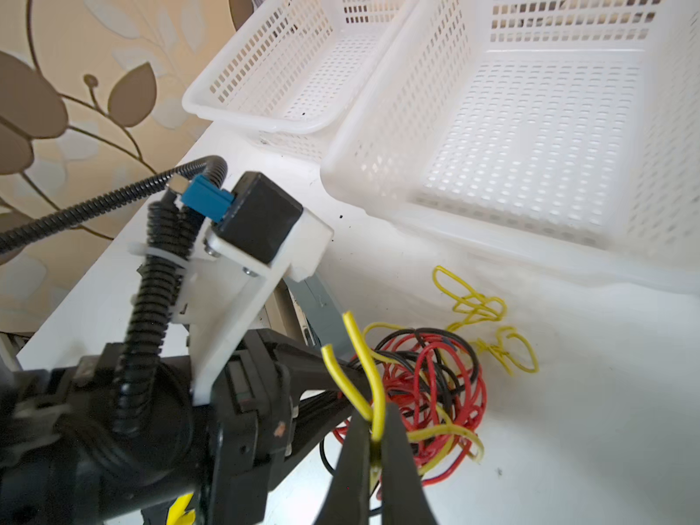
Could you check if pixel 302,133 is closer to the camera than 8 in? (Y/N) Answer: N
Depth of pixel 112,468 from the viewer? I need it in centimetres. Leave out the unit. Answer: 11.3
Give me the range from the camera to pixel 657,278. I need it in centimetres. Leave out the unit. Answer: 12.7
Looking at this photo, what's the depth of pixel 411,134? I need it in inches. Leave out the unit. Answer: 12.4
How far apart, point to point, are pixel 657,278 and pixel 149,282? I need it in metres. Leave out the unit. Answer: 0.223
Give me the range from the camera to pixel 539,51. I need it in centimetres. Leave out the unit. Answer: 33.9
